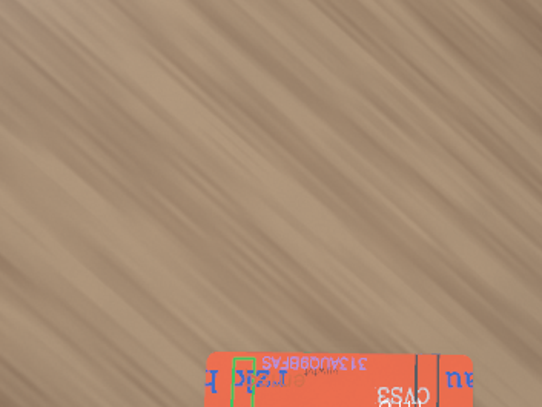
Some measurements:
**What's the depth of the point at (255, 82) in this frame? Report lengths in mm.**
177

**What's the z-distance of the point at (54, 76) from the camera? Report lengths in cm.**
17.4

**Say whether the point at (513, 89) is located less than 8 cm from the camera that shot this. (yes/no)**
no

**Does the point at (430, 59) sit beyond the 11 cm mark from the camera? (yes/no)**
yes

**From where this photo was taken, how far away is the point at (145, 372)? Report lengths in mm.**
162

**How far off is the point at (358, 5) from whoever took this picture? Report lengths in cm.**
18.3

